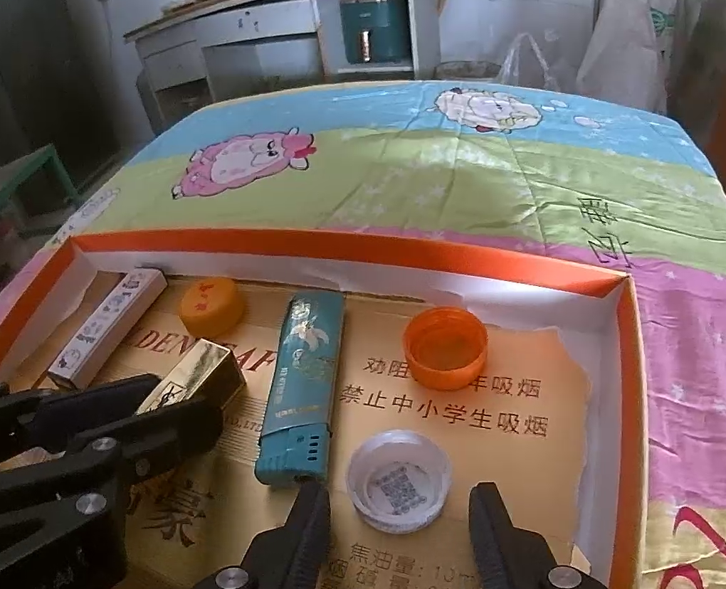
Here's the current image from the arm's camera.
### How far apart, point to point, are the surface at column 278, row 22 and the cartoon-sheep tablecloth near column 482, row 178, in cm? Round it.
about 144 cm

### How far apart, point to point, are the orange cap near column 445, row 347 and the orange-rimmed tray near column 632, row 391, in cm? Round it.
about 7 cm

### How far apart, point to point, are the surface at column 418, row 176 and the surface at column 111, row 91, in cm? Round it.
about 278 cm

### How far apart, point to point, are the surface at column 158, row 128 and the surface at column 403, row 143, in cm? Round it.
about 204 cm

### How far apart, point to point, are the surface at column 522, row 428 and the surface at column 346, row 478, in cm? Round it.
about 6 cm

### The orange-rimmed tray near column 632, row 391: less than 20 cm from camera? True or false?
true

